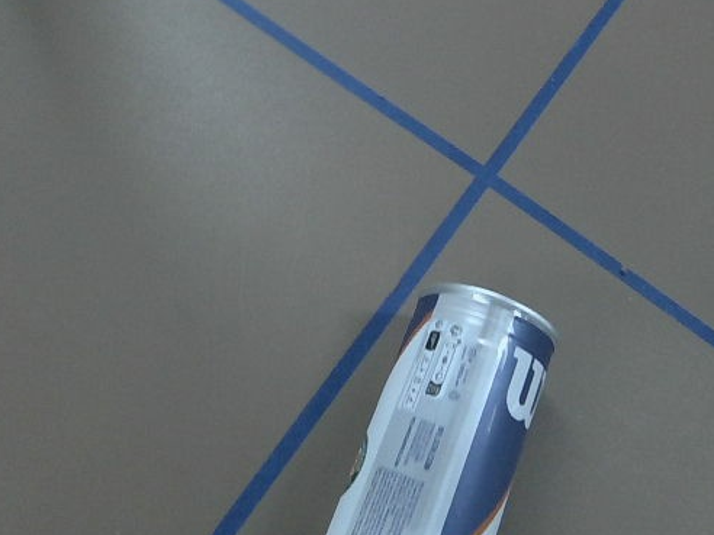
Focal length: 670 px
Q1. How far into the scene is the point at (550, 296), counting from the camera in mm? Tell me briefly.
A1. About 400 millimetres from the camera.

Q2. Tell me whether the point at (44, 403) is closer to the camera than the point at (235, 34).
A2. yep

Q3. What's the as-the-crow-flies distance from the point at (687, 60) to the point at (645, 64) in mm? Tell me briefly.
A3. Estimated: 34 millimetres.

Q4. I need the actual distance from the point at (341, 205) to the point at (550, 296), not the on-screen one. Measure in mm. Tell me briefly.
A4. roughly 137 millimetres

